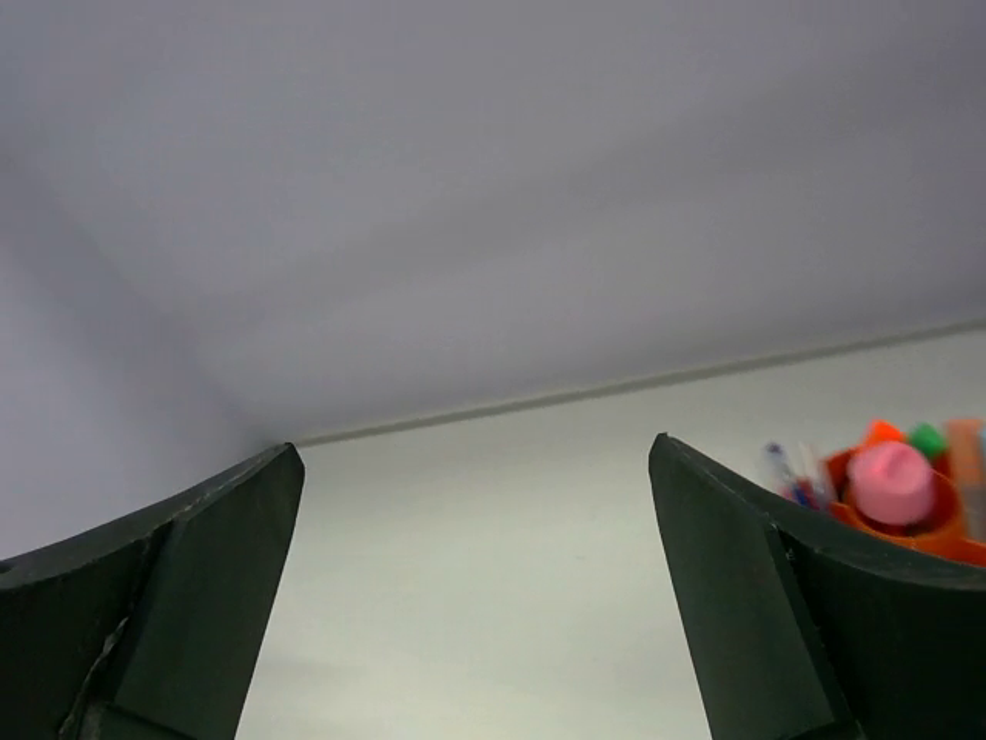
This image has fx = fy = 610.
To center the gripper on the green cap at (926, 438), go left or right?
Easy: right.
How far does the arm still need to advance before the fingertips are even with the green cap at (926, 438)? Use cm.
Approximately 14.6 cm.
